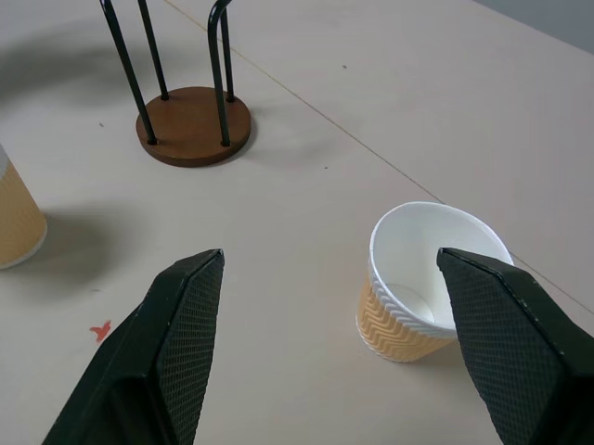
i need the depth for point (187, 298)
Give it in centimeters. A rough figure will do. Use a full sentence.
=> In this image, the depth of point (187, 298) is roughly 7 centimeters.
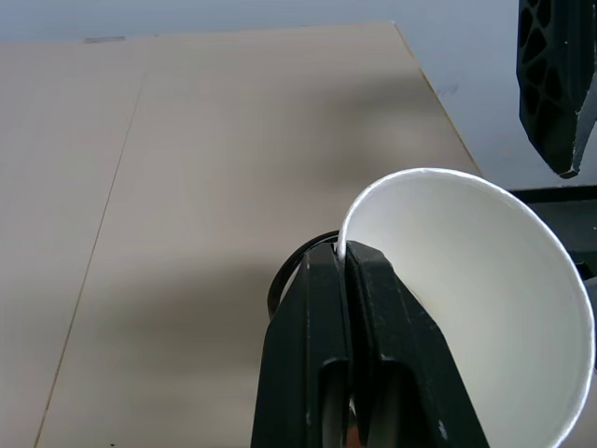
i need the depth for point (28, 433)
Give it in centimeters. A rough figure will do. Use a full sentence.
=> In this image, the depth of point (28, 433) is roughly 25 centimeters.
